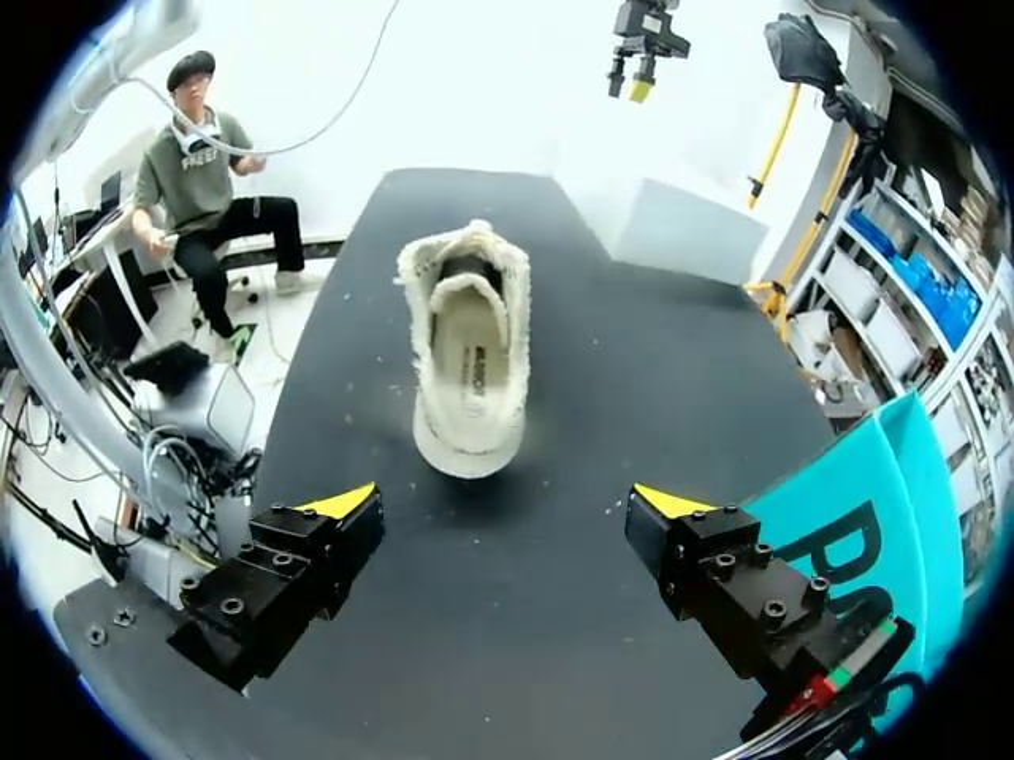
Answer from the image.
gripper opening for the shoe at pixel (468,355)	8 centimetres
